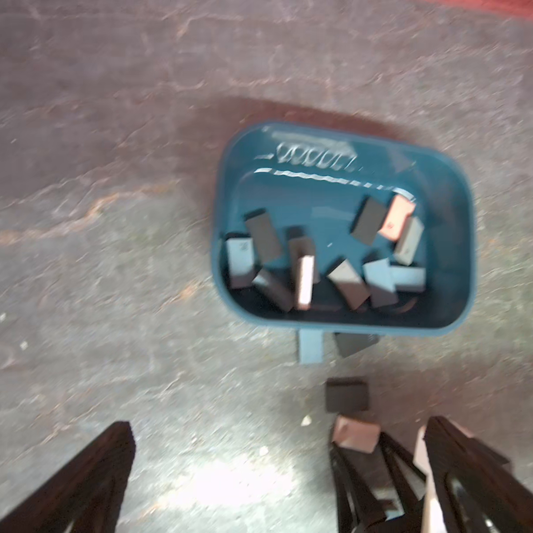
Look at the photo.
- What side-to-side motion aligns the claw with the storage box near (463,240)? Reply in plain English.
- 18.1 cm right, roughly.
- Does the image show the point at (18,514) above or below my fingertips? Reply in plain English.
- The point at (18,514) appears below the fingertips in the image.
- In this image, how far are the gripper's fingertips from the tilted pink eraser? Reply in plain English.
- Approximately 24.5 cm.
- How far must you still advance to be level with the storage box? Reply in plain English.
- 20.9 cm ahead.
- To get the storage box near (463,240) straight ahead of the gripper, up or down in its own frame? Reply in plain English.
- It's down in the gripper's frame.
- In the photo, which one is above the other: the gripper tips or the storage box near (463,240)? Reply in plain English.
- The storage box near (463,240) appears above the gripper tips in the photo.
